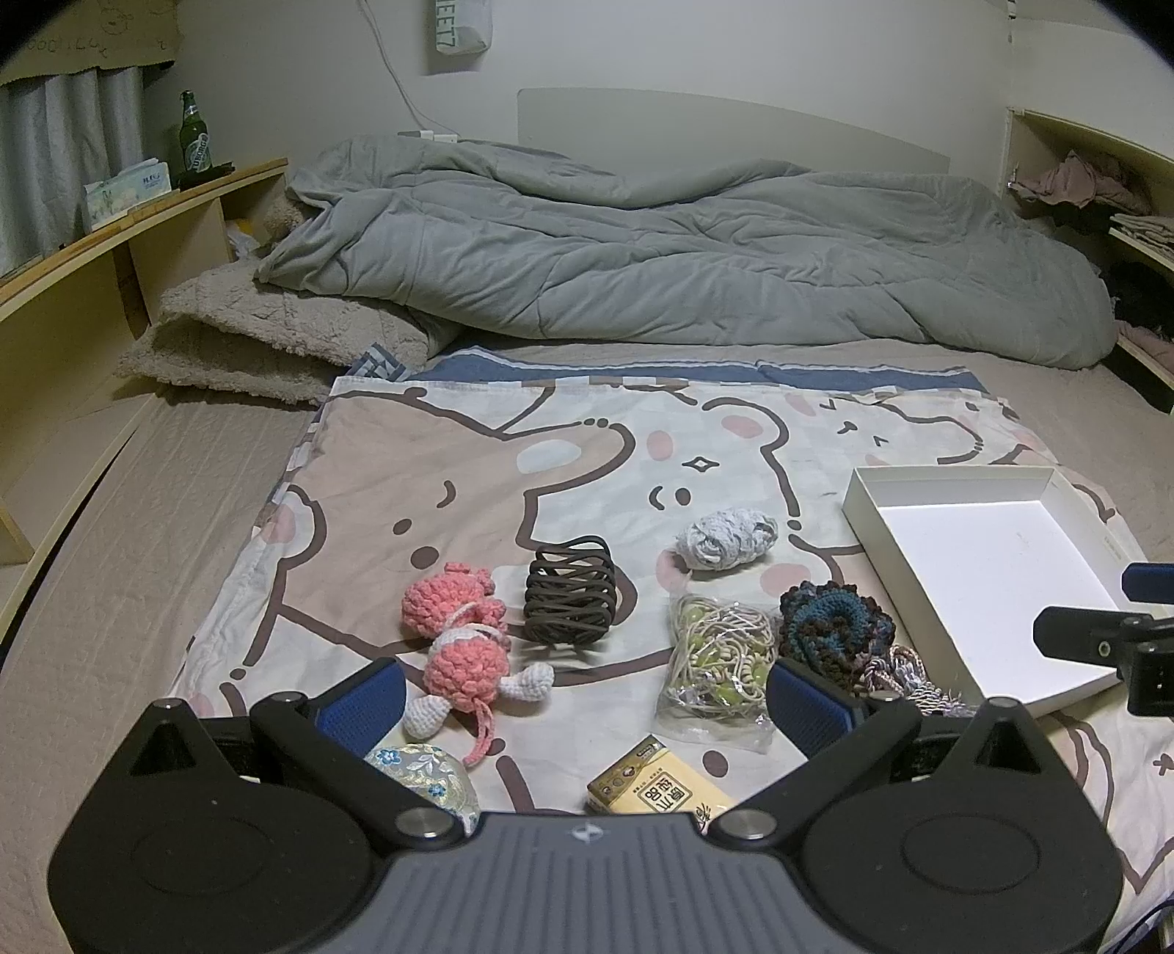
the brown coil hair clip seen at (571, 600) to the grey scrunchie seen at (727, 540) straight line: 5.3 in
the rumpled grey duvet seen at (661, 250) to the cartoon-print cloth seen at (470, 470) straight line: 21.4 in
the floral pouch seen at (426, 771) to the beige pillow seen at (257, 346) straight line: 24.9 in
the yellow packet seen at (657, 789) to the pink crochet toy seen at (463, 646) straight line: 5.7 in
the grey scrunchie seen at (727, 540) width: 1.9 in
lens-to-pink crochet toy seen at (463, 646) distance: 13.0 in
